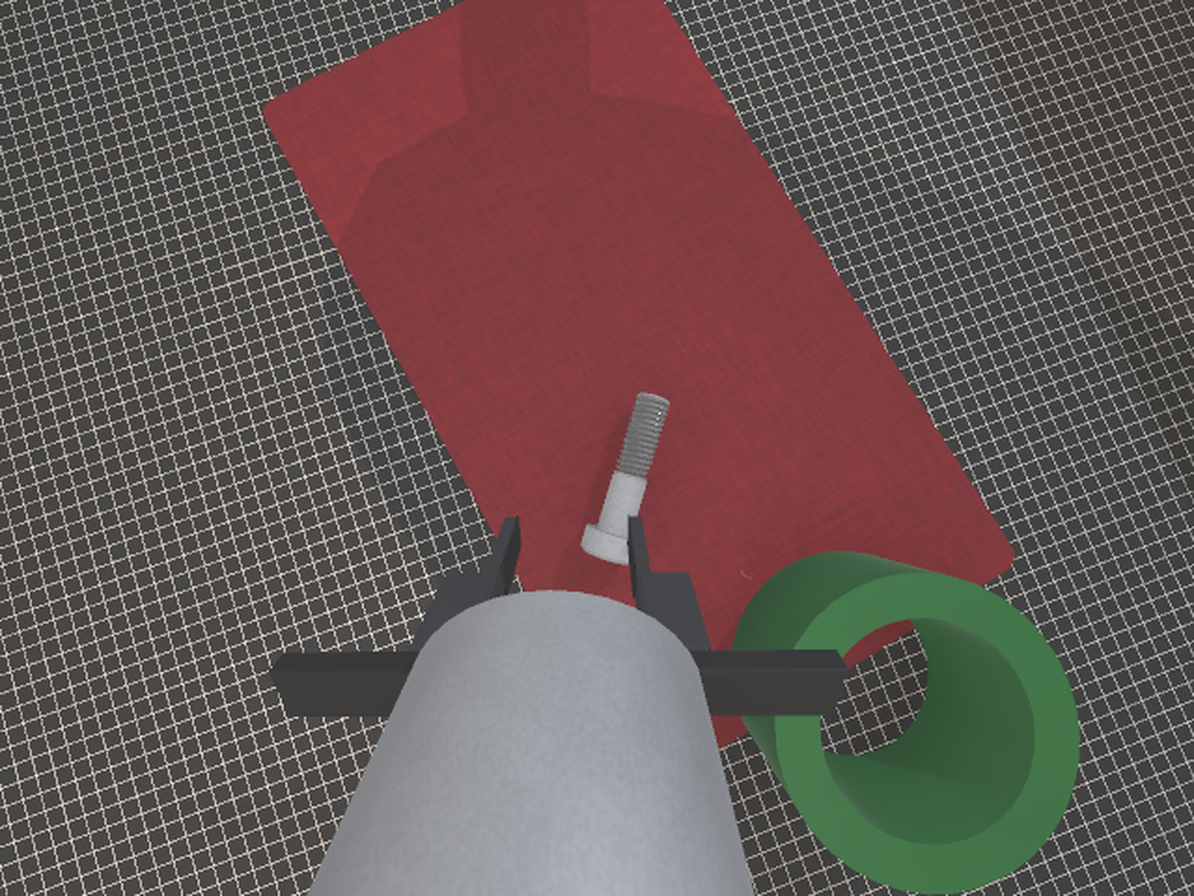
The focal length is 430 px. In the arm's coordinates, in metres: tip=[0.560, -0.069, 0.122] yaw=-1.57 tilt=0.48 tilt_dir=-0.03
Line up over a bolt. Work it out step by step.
Bolt: at (627, 482)
Spot straight below the gripper: (578, 519)
Error right in the picture ≈ 0.023 m
Error up in the picture ≈ 0.018 m
Picture right, in the arm's axes = (cos(yaw), sin(yaw)) = (cos(-1.57), sin(-1.57)) = (0.001, -1.000)
Picture up, in the arm's axes = (-sin(yaw), cos(yaw)) = (1.000, 0.001)
Move = error right × picture right + error up × picture up = 0.023 × (0.001, -1.000) + 0.018 × (1.000, 0.001) = (0.018, -0.023) m
Goal = tip + move = (0.560, -0.069) + (0.018, -0.023) = (0.578, -0.092) m
Distance to move = √(0.018² + (-0.023)²) = 0.029 m
Lined up before the move (within 0.02 m)? 0.029 ≥ 0.02, so no
